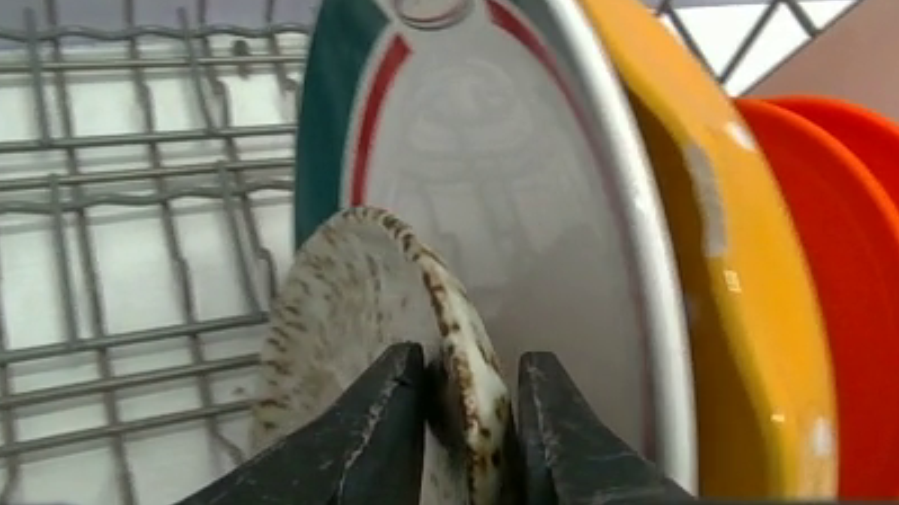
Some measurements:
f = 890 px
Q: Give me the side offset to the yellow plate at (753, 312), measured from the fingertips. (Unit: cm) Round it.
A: 4 right
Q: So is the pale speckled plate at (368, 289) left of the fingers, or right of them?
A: left
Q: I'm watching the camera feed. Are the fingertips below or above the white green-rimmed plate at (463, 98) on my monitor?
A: below
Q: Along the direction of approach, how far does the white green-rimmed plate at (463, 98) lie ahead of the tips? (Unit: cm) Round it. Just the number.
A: 8
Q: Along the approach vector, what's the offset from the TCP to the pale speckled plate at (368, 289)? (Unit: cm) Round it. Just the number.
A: 3
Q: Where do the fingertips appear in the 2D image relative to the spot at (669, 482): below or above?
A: above
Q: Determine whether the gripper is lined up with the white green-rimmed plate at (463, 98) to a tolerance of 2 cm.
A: yes
